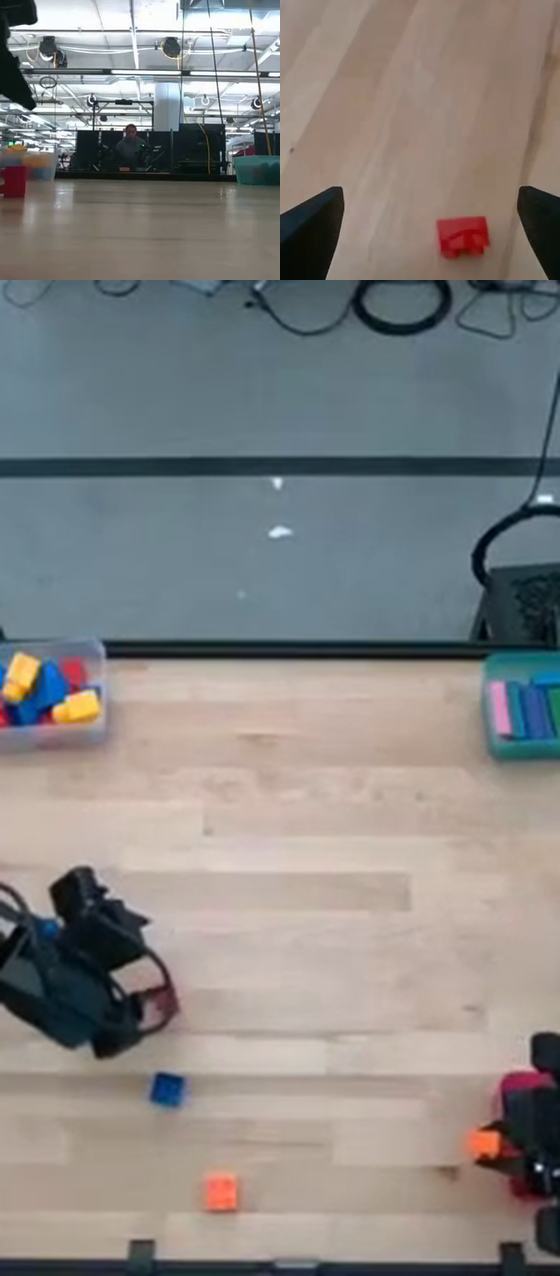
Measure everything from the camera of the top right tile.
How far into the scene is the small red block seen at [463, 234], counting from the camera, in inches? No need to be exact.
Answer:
I'd say 8 in.
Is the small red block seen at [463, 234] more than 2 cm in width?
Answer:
yes
